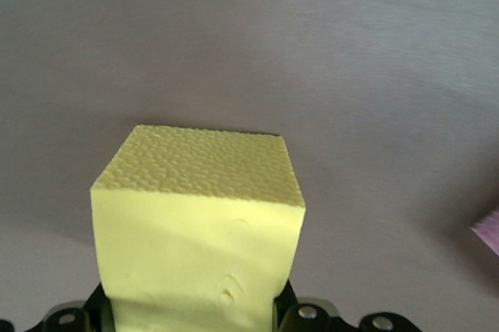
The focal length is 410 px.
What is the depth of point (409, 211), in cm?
18.1
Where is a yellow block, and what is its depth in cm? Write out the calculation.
Position in the image: (199, 208)
Opposite edges: (95, 239), (292, 255)
Apparent size = √((292 - 95)² + (255 - 239)²) = 198 px
Physical size ≈ 5.8 cm
Depth = focal length × physical size / apparent size = 410 × 5.8 / 198 = 12.0 cm
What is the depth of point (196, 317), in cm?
12.6
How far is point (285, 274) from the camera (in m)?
0.121
